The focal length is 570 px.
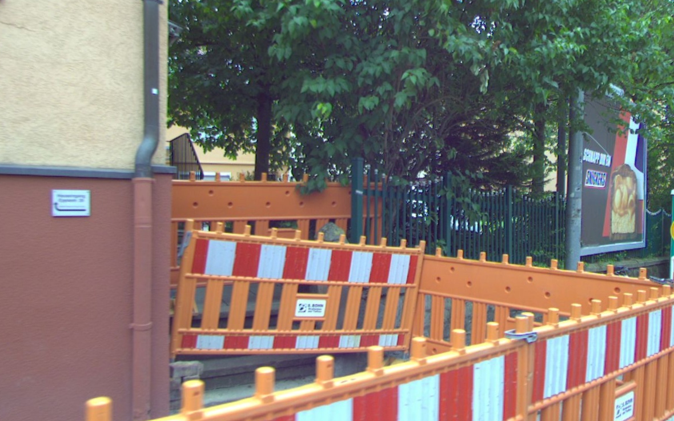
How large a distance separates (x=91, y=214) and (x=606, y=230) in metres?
8.80

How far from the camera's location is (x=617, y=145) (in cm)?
1019

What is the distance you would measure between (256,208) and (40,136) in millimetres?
1935

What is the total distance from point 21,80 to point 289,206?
94.3 inches

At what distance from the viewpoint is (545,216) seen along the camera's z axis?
851cm

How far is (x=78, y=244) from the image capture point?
3.48 metres

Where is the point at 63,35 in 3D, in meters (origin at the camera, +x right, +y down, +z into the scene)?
(-1.69, -1.04, 3.52)

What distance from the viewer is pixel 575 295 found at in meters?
8.09

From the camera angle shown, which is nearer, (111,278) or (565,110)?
(111,278)

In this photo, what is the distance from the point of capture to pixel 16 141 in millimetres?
3398

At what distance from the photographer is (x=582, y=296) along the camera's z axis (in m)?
8.98

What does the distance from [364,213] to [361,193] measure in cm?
19

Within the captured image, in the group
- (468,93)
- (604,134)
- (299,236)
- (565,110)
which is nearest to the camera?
(299,236)

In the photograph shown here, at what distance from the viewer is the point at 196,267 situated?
4123 mm

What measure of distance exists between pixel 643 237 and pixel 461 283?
26.9 ft

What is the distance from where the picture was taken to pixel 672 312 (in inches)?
330

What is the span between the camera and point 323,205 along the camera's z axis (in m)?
5.32

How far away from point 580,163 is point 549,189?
1.14 m

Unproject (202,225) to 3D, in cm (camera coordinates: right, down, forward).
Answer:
(-109, 12, 461)

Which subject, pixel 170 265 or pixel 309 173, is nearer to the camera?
pixel 170 265

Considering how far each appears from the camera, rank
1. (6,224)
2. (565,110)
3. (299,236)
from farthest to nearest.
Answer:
(565,110), (299,236), (6,224)

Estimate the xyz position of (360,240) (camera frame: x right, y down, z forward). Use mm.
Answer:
(232, 278, 5501)

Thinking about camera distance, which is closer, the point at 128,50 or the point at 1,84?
the point at 1,84
